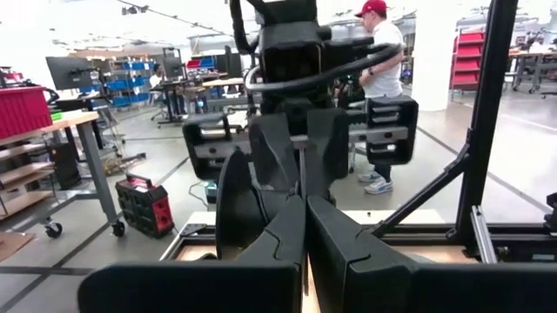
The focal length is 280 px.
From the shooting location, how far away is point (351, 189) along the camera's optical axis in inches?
109.36

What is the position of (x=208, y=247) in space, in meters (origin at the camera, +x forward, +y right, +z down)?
(0.757, -0.193, 0.238)

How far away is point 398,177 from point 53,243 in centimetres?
311.6

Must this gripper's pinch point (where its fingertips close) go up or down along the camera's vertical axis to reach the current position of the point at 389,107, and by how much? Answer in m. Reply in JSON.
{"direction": "up", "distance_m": 0.058}

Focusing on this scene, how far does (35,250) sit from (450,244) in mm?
2697

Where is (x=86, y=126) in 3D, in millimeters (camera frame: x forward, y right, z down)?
(1879, -1303, -217)

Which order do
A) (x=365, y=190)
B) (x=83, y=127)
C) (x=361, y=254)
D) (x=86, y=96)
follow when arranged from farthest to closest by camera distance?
(x=86, y=96) > (x=365, y=190) > (x=83, y=127) > (x=361, y=254)

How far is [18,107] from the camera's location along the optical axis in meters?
1.294

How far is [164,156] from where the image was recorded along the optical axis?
4.085 m

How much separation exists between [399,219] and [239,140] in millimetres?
606

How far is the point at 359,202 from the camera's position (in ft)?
8.253

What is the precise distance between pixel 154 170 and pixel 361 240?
3889mm

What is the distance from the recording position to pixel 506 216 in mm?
2126

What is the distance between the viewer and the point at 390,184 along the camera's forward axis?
106.28 inches

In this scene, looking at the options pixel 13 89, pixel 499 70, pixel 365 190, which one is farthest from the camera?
pixel 365 190

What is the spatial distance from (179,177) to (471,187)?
3.132 metres

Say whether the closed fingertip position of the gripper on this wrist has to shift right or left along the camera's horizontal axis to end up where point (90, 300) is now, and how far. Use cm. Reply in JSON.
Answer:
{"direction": "left", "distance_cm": 3.5}

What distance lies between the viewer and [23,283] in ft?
5.834

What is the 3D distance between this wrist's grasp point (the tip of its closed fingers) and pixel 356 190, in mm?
2732

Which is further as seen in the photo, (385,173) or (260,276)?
(385,173)

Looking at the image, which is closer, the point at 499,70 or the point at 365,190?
the point at 499,70

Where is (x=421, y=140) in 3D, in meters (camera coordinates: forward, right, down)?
(4.043, 2.036, -0.265)

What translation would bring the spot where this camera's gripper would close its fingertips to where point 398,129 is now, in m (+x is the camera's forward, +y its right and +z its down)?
(0.107, 0.081, -0.042)

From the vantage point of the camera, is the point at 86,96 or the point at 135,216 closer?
the point at 135,216

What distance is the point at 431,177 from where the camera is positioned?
2.863m

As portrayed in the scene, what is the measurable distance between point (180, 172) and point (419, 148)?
10.197 ft

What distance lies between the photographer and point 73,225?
7.944 ft
